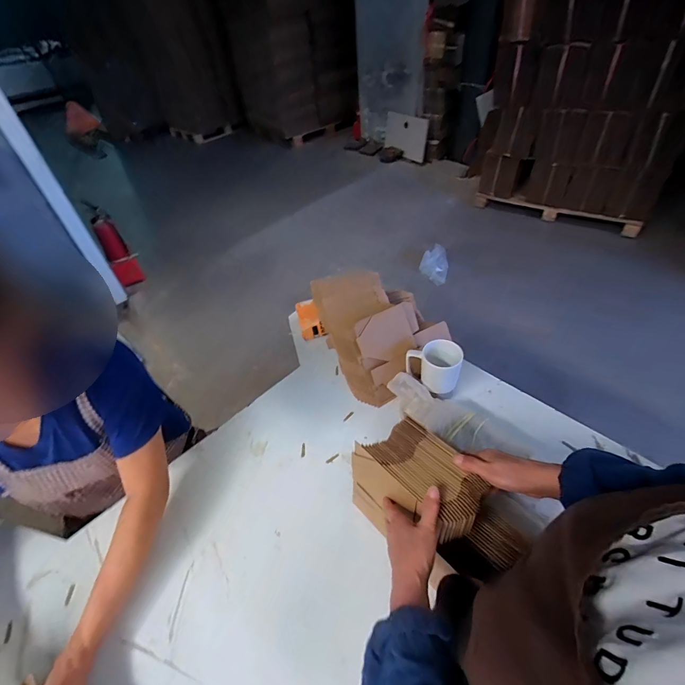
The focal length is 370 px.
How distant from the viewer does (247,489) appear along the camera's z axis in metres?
0.75

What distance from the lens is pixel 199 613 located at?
61.4 centimetres

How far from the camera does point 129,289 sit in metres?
2.17

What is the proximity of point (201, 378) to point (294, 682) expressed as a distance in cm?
166.1

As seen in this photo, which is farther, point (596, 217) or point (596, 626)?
point (596, 217)

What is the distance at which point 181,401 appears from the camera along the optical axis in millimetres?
2007

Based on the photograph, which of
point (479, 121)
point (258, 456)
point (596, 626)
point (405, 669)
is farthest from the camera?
point (479, 121)

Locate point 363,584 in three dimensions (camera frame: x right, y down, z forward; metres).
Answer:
(0.037, 0.419, 0.634)

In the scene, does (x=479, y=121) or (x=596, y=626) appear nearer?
(x=596, y=626)

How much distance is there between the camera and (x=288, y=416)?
856 mm

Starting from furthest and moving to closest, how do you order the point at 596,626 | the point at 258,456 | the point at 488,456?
1. the point at 258,456
2. the point at 488,456
3. the point at 596,626

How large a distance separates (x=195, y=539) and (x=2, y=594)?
13.47 inches

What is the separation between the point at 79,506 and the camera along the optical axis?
782mm

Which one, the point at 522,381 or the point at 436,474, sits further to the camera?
the point at 522,381

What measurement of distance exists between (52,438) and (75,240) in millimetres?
1552

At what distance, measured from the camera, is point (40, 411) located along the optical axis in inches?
24.14

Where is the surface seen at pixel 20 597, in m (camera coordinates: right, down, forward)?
(-0.574, 0.455, 0.654)

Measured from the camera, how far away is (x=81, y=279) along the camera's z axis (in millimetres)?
1833

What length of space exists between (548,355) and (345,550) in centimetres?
143.8

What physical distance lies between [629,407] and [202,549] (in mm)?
1666

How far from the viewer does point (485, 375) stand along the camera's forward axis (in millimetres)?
872

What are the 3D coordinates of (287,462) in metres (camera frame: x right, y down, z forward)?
(-0.119, 0.257, 0.788)

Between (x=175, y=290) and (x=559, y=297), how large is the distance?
188.8 centimetres
